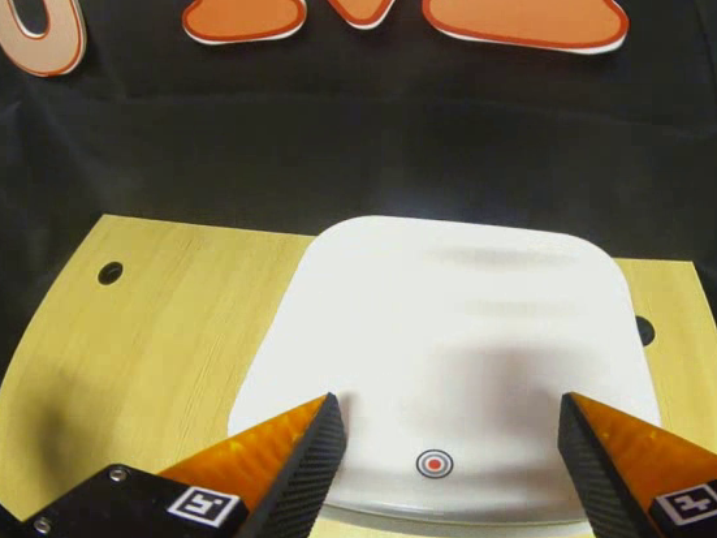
Does the gap between the lens and the spot at pixel <172, 362> exceed 40 cm? Answer yes or no.

Yes.

Does the gap between the lens and the spot at pixel <554, 98> exceed 50 cm? Answer yes or no.

No.

Does the gap between the lens and the spot at pixel <215, 295> exceed 30 cm? Answer yes or no.

Yes.

Does the gap between the lens and the spot at pixel <102, 306> exceed 47 cm? Answer yes or no.

Yes.

Does the gap between the lens and the spot at pixel <629, 201> exceed 80 cm? Answer yes or no.

No.

Does the gap between the lens and the spot at pixel <678, 368> exceed 26 cm? Answer yes or no.

Yes.

Please report the distance between the lens and the spot at pixel <139, 124>. No need to be exact.

42 cm.

